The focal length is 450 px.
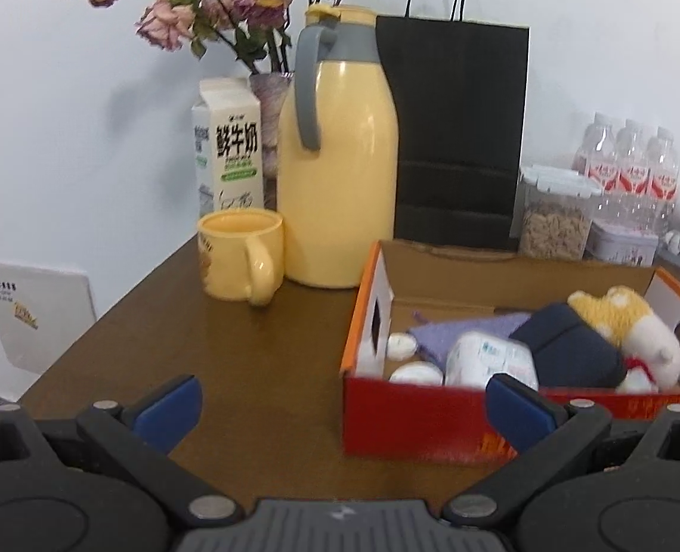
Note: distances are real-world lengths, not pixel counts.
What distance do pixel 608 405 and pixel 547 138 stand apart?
0.541 meters

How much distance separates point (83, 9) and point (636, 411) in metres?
1.002

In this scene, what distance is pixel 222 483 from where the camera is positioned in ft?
0.834

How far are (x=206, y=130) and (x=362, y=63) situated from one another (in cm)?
22.0

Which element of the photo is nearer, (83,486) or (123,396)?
(83,486)

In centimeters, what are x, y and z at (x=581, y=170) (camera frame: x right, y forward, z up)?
(38.8, 62.5, 16.9)

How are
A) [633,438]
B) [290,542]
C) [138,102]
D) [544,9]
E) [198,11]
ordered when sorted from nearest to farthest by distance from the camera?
[290,542] → [633,438] → [198,11] → [544,9] → [138,102]

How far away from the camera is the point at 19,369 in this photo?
1.060 metres

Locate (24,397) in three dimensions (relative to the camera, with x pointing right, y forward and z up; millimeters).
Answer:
(-271, 301, -106)

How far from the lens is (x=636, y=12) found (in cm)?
52.1

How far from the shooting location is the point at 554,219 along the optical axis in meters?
0.562

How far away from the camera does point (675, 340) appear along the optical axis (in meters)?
0.322

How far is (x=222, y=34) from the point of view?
520 millimetres

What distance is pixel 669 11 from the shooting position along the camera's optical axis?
50.2 centimetres

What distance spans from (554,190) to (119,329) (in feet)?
1.810

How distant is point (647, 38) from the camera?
53.5cm

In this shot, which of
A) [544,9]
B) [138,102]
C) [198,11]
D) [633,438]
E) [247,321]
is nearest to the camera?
[633,438]

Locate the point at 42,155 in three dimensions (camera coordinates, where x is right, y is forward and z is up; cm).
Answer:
(-64.0, 77.4, 25.5)

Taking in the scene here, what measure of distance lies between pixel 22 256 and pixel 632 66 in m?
1.339

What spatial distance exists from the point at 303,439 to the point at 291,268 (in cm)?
25.3

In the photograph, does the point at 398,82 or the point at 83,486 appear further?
the point at 398,82

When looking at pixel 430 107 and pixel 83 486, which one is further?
pixel 430 107

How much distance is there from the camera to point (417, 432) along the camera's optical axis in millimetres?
259
